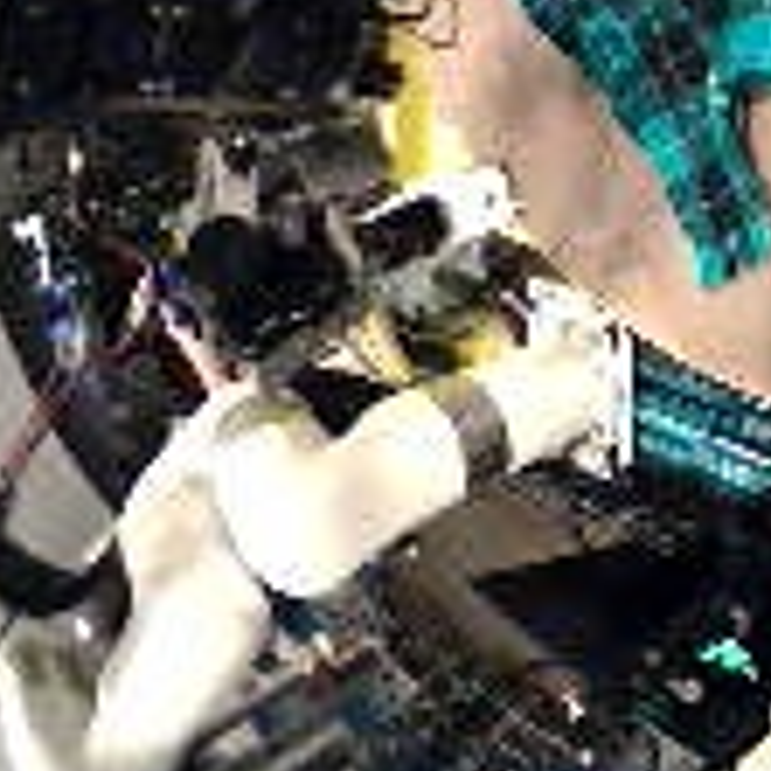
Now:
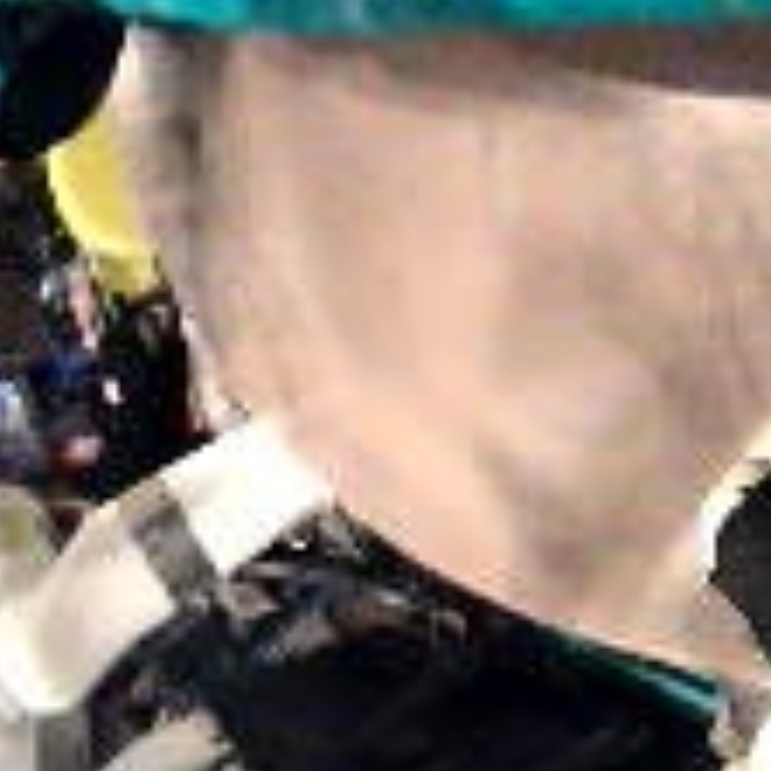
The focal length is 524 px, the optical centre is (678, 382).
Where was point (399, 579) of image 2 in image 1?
[660, 491]
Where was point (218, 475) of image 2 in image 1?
[523, 376]
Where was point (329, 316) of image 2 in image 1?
out of view
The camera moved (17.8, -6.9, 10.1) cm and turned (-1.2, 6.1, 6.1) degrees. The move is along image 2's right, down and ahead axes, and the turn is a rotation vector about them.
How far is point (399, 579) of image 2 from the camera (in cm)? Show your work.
In image 1: (660, 491)
Lens distortion: too large to triangulate
Depth ~ 40.0 cm
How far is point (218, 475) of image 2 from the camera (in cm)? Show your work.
In image 1: (523, 376)
Lens distortion: too large to triangulate
Depth ~ 32.0 cm
